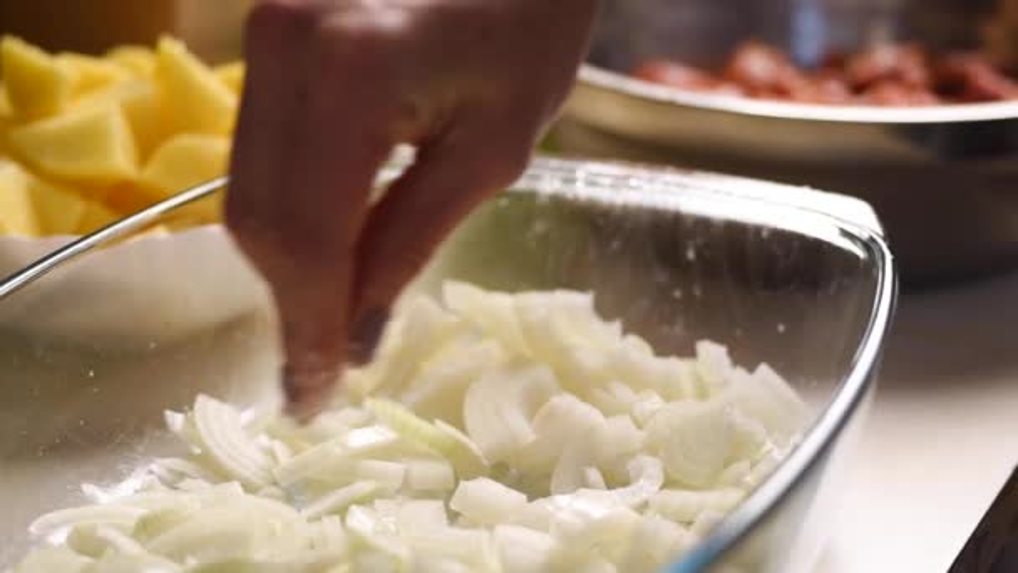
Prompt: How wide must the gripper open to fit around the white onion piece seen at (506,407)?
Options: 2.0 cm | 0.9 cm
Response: 2.0 cm

